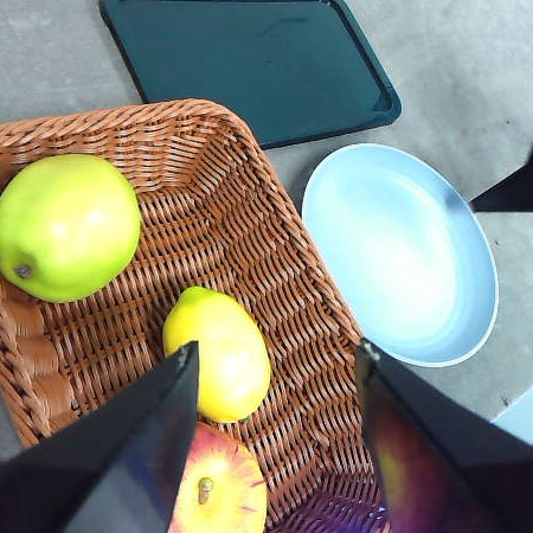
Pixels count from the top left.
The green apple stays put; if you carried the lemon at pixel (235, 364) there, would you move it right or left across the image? left
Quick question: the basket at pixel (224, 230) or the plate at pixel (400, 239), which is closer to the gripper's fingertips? basket
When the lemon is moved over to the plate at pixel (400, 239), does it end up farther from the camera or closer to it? farther
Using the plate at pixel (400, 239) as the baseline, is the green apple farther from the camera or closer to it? closer
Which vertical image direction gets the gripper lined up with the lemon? down
